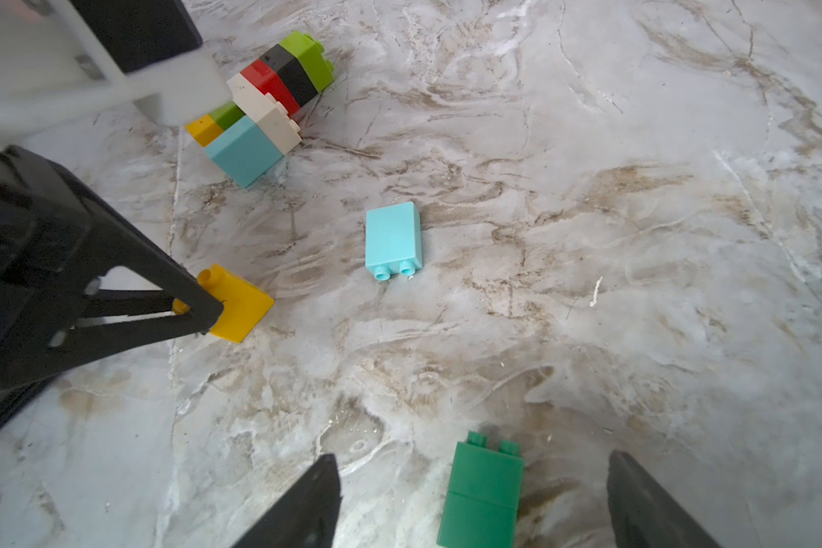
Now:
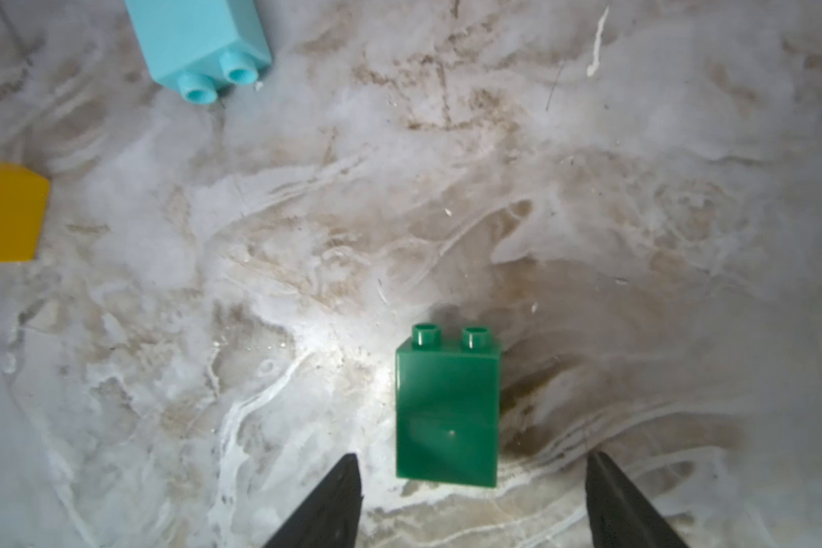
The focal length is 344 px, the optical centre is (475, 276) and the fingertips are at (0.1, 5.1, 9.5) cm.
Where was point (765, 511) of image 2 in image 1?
out of view
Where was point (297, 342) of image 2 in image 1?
[385, 431]
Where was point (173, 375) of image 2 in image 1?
[291, 439]
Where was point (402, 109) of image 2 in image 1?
[486, 303]
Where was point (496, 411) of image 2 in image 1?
[515, 512]
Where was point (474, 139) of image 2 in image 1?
[523, 326]
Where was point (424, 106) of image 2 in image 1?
[498, 304]
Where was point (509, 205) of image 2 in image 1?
[540, 367]
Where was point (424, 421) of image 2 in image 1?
[465, 500]
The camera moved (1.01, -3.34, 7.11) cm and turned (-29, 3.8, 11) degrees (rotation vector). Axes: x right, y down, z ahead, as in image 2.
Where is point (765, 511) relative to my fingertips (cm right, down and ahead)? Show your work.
Same point in image 1: out of view, so can't triangulate
Estimated depth ≈ 10.9 cm
Right of the camera ≈ 9.2 cm
Down from the camera ≈ 7.0 cm
Offset = (right, down, depth) - fingertips = (9.2, 7.0, 10.9) - (0.1, 5.1, 9.5) = (9.1, 1.9, 1.4) cm
Between the fingers? no
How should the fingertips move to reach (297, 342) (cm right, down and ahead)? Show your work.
Same point in image 1: (385, 431)
Lens distortion: small
Without the rotation = (385, 431) rotated by (29, -3.8, -11) degrees = (383, 264)
Parallax in x = 383 - 297 = 86 px
Pixels from centre = 383 - 475 = -92 px
Depth = (focal length · move right - pixels from centre · move ahead) / parallax = (344 · 1.01 - (-92) · 7.11) / 86 = (347.44 - (-654.12)) / 86 = 1001.56 / 86 = 11.6 cm
Right of the camera = (x - centre x) · depth / focal length = (297 - 475) · 11.6 / 344 = -6.0 cm
Down from the camera = (y - centre y) · depth / focal length = (342 - 276) · 11.6 / 344 = 2.2 cm
Offset = (right, down, depth) - fingertips = (-6.0, 2.2, 11.6) - (0.1, 5.1, 9.5) = (-6.1, -2.9, 2.1) cm
Between the fingers? no
